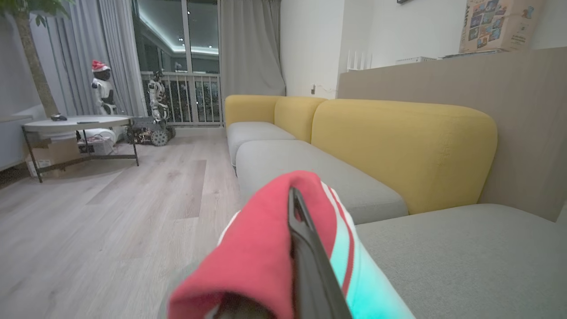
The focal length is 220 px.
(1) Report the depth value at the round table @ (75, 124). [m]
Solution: 1.75
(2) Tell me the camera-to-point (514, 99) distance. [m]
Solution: 0.76
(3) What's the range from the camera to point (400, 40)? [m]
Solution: 1.68
